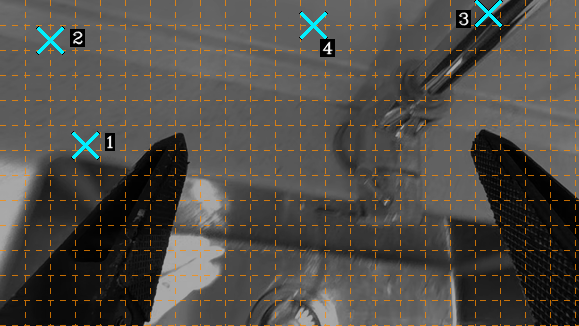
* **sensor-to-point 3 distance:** 160 millimeters
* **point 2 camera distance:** 338 millimeters
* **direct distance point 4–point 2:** 232 millimeters
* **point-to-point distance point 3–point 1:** 313 millimeters
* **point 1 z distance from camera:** 327 millimeters
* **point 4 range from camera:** 297 millimeters
